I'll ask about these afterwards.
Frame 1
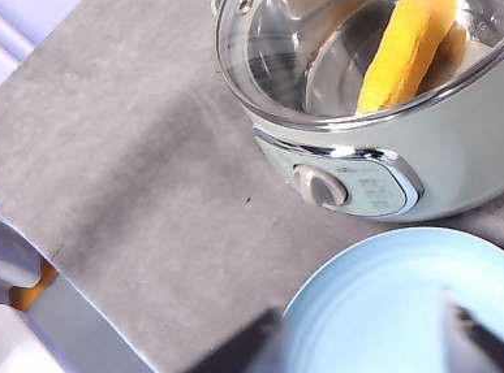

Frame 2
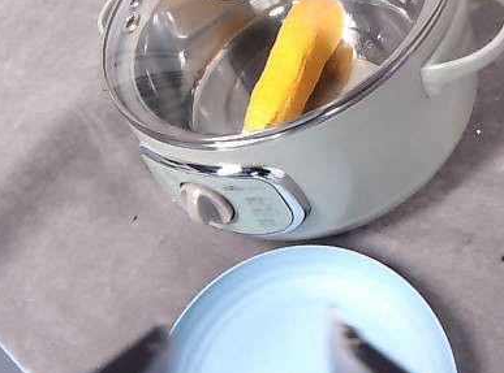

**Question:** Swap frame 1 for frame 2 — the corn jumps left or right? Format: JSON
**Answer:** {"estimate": "left"}

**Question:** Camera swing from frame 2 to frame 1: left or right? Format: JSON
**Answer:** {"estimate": "left"}

